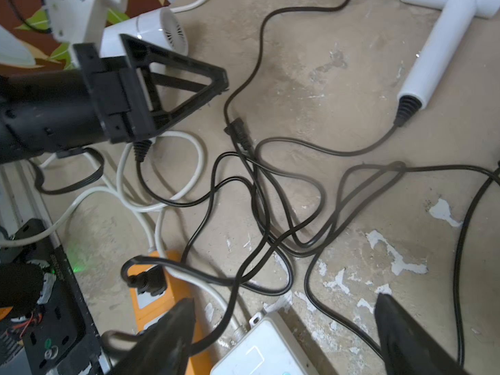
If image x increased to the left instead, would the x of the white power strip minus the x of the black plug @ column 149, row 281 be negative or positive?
Negative

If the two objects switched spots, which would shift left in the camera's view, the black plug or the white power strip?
The white power strip

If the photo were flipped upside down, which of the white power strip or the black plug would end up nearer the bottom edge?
The black plug

